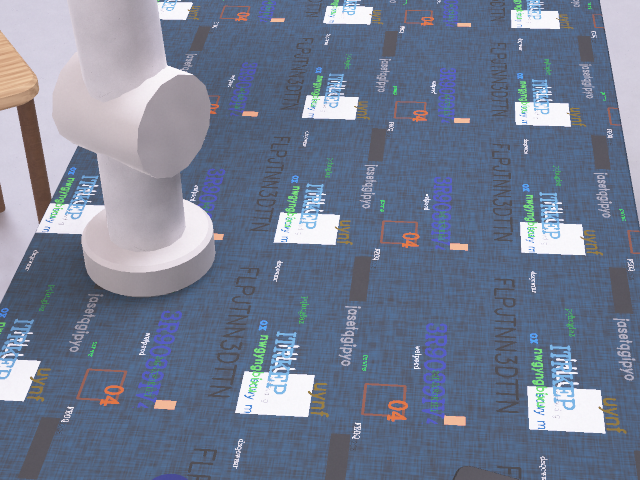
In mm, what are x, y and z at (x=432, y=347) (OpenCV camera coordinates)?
(95, 90, 1057)

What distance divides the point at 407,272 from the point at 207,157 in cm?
28.3

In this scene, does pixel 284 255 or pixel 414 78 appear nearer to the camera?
pixel 284 255

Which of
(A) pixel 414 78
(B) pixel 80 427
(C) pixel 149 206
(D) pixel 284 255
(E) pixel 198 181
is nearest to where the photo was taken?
(B) pixel 80 427

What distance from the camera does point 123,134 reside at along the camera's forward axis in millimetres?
1023

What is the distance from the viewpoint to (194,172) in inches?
50.66

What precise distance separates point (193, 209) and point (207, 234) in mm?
43

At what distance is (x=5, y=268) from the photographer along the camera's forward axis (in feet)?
7.59

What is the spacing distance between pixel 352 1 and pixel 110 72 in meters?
0.65

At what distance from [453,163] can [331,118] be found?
15.7 cm

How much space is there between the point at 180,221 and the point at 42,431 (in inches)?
9.33

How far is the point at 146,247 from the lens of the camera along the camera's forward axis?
43.95 inches

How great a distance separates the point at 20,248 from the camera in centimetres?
236.2

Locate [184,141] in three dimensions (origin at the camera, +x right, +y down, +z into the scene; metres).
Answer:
(-0.115, -0.084, 1.066)

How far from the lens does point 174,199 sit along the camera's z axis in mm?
1107

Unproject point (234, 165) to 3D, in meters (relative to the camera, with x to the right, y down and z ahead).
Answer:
(-0.088, -0.077, 1.296)

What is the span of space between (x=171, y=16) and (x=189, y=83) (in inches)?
22.19

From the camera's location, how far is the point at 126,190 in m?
1.08

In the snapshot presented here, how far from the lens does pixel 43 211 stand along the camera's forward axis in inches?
80.82

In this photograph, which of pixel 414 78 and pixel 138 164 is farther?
pixel 414 78

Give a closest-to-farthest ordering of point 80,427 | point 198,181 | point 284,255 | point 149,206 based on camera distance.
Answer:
point 80,427 → point 149,206 → point 284,255 → point 198,181

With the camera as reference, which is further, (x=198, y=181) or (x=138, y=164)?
(x=198, y=181)

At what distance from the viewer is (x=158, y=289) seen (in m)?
1.11
